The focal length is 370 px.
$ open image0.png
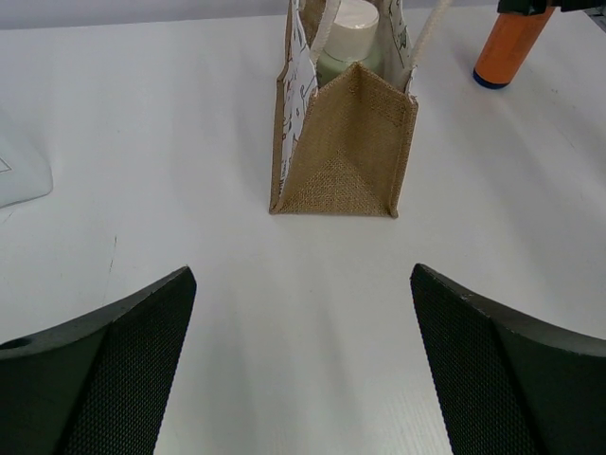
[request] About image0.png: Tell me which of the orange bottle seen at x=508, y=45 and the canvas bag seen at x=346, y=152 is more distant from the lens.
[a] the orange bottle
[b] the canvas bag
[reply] [a]
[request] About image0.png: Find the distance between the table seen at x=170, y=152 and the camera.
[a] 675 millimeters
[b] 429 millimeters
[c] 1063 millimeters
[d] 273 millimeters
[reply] [b]
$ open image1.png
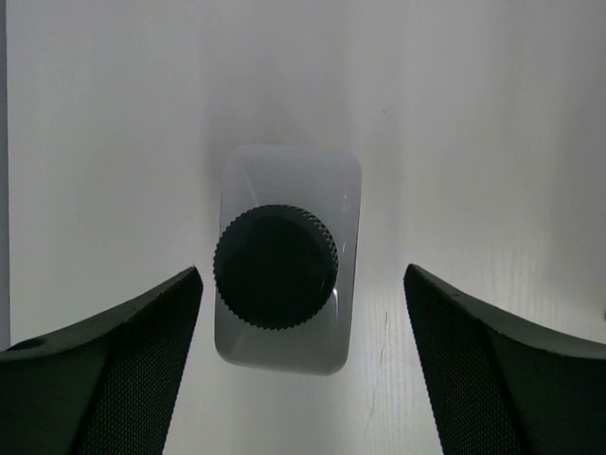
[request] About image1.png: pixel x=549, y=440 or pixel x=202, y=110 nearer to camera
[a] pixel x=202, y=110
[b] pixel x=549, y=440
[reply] [b]
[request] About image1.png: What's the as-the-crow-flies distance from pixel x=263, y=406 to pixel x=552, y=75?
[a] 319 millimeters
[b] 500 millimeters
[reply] [a]
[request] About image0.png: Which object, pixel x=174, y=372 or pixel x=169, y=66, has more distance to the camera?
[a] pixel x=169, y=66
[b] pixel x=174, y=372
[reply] [a]
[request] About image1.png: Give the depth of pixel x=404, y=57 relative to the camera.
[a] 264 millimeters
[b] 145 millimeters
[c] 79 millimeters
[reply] [a]
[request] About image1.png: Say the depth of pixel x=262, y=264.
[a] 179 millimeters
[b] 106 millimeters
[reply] [b]
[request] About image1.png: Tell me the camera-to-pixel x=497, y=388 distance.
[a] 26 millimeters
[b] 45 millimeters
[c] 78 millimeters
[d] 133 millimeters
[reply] [c]
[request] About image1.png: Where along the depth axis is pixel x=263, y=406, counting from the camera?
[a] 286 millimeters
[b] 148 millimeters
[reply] [a]
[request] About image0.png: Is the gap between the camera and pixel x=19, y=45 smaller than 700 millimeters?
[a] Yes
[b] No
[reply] [a]
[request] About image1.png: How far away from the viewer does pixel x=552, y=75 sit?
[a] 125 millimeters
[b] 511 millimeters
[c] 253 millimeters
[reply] [c]
